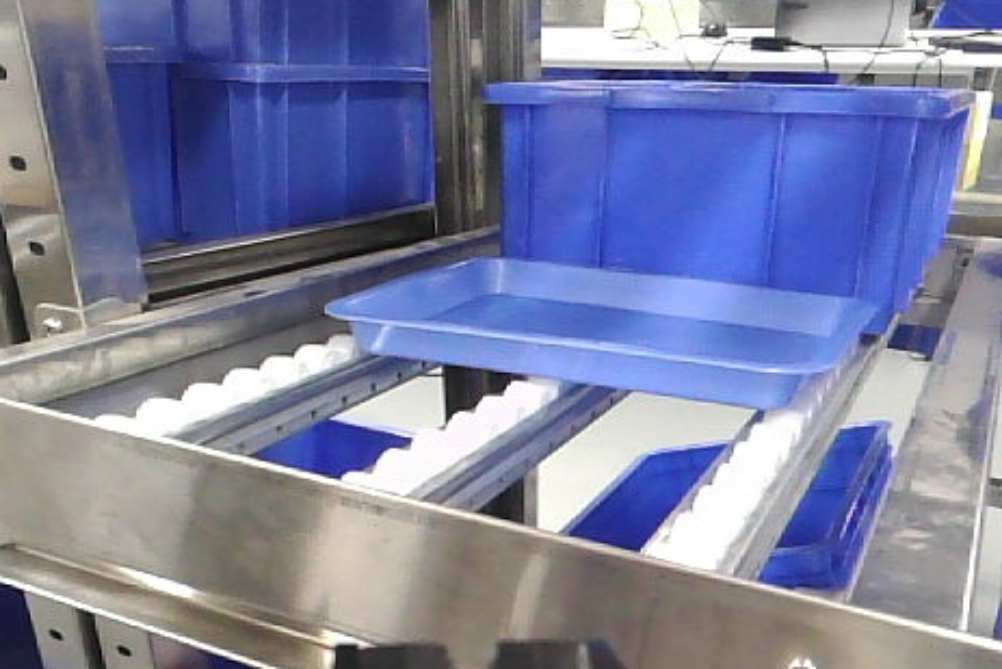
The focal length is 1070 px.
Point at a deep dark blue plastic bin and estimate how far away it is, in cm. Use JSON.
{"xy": [343, 150], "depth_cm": 100.2}
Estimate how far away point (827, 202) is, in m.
0.766
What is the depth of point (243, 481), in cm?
45.5
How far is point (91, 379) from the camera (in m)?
0.628
